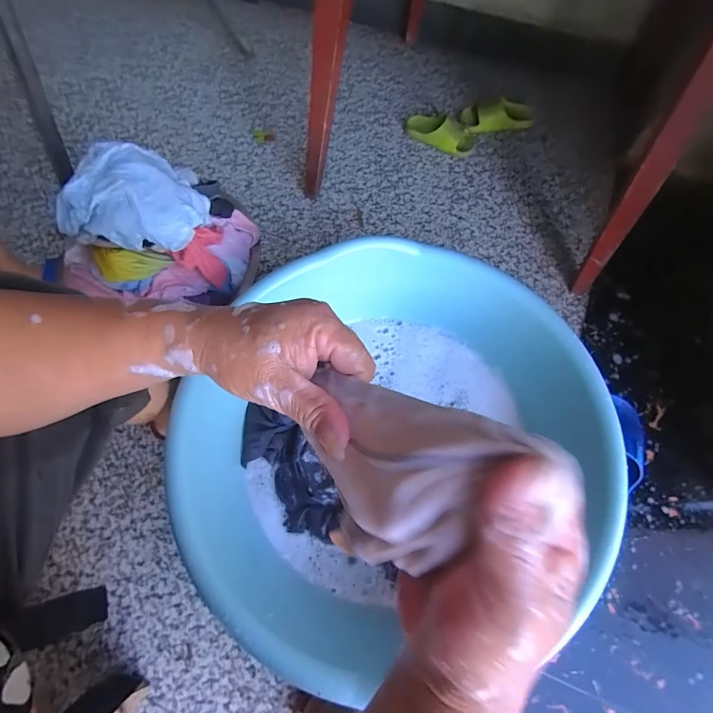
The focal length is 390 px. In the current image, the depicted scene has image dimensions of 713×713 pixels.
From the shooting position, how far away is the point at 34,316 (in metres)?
0.22

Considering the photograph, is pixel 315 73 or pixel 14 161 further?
pixel 14 161

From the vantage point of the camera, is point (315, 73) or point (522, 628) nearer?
point (522, 628)

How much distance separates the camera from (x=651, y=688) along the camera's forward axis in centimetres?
55.9

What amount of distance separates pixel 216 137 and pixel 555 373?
973 millimetres

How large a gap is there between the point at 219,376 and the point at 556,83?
1246 millimetres

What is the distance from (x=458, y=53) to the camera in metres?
1.08

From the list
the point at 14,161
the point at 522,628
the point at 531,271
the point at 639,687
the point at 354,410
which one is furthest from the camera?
the point at 14,161

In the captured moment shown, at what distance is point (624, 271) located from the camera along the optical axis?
32.49 inches

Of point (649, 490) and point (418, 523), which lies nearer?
point (418, 523)

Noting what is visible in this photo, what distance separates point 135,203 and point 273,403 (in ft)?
1.51

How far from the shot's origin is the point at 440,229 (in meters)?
0.87

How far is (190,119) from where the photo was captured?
1.03 meters

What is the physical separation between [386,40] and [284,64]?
30.7cm

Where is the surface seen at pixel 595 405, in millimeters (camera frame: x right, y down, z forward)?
(324, 67, 524)

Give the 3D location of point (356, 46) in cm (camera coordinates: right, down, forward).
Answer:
(0.1, -89.2, 110.9)

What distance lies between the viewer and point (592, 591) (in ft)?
1.44

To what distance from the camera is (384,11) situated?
1113 millimetres

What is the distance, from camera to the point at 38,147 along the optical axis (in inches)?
38.21

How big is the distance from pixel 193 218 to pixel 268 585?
0.56 meters

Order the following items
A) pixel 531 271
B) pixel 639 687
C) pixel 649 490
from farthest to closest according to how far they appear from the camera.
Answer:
pixel 531 271 → pixel 649 490 → pixel 639 687

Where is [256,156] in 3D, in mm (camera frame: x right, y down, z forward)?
(-248, -498, 960)

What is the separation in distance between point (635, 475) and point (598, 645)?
26.0 cm
